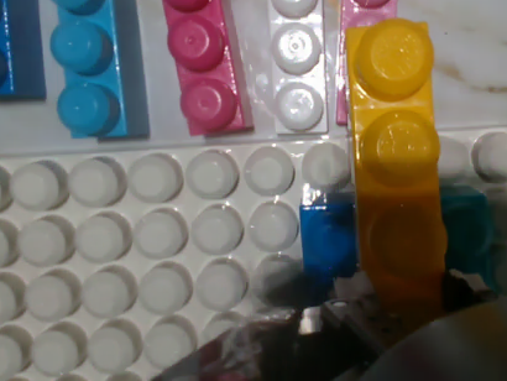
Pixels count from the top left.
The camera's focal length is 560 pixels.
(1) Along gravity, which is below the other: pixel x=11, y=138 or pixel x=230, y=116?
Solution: pixel x=11, y=138
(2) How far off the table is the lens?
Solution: 0.339 m
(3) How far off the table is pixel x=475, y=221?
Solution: 0.065 m
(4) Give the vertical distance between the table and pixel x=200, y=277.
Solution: 0.033 m
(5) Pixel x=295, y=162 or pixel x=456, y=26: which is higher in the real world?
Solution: pixel x=295, y=162
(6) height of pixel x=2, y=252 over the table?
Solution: 0.038 m
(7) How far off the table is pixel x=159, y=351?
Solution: 0.036 m
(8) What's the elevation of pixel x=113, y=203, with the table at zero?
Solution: 0.028 m
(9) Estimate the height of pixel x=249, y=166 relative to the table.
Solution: 0.034 m
